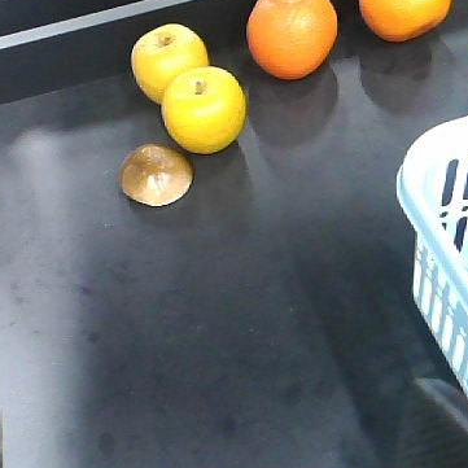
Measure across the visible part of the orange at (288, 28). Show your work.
Real size: about 8.9 cm
Endpoints: (254, 5), (327, 54)
Size in pixels = sqrt((327 - 254)^2 + (54 - 5)^2) = 88 px
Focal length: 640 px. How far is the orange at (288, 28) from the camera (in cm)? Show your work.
Depth = focal length * real size / size in pixels = 640 * 8.9 / 88 = 64.7 cm
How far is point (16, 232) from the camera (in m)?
0.622
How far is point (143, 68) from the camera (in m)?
0.657
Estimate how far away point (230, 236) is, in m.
0.582
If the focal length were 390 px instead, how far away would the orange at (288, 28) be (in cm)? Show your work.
Depth = focal length * real size / size in pixels = 390 * 8.9 / 88 = 39.4 cm
